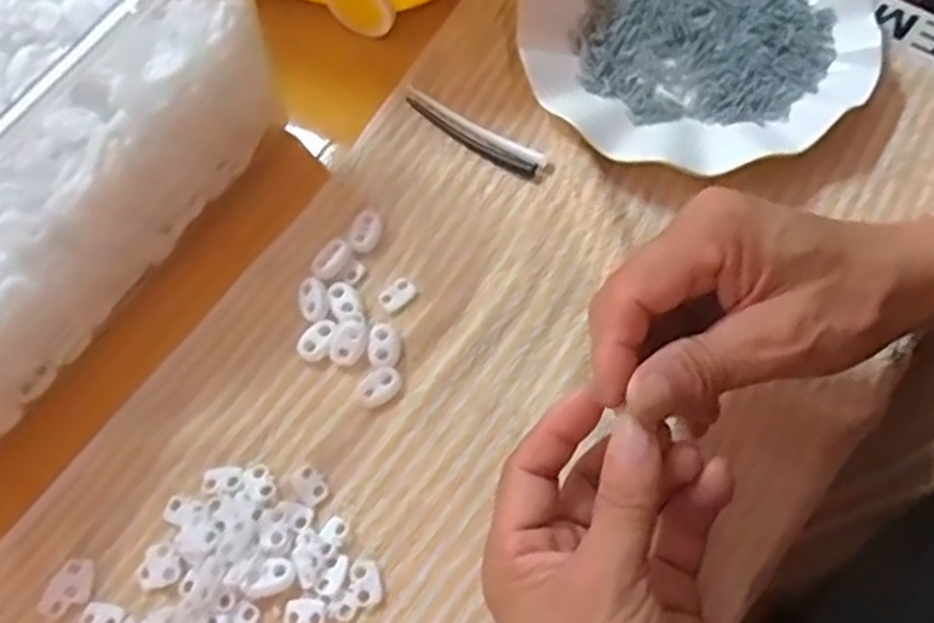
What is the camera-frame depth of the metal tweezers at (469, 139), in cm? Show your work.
Edges: (405, 101), (545, 171)
Real span across the view ≈ 8.3 cm
Span in pixels = √((545 - 405)² + (171 - 101)²) = 157 px
Focal length ≈ 830 px
Distance from the camera = focal length · real span / span in pixels = 830 · 8.3 / 157 = 43.9 cm
